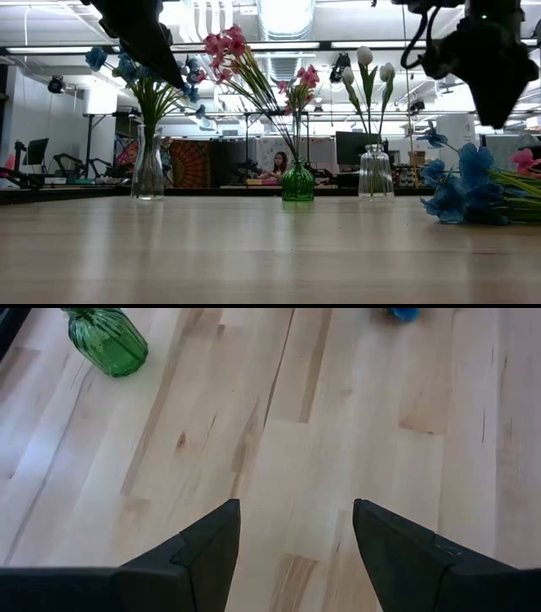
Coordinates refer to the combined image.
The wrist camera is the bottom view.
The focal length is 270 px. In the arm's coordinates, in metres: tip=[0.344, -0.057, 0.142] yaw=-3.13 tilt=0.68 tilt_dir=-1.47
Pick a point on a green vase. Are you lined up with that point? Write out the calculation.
Green vase: at (106, 342)
Where the gripper would land if lowered vertically: (297, 536)
Gap right in the image ≈ -0.193 m
Gap up in the image ≈ 0.195 m
Image right, in the arm's axes = (cos(yaw), sin(yaw)) = (cos(-3.13), sin(-3.13)) = (-1.000, -0.012)
Image up, in the arm's axes = (-sin(yaw), cos(yaw)) = (0.012, -1.000)
Move = gap right × image right + gap up × image up = -0.193 × (-1.000, -0.012) + 0.195 × (0.012, -1.000) = (0.195, -0.193) m
Target = tip + move = (0.344, -0.057) + (0.195, -0.193) = (0.539, -0.250) m
Length of the move = √(0.195² + (-0.193)²) = 0.274 m
Lined up (within 0.02 m)? 0.274 ≥ 0.02, so no
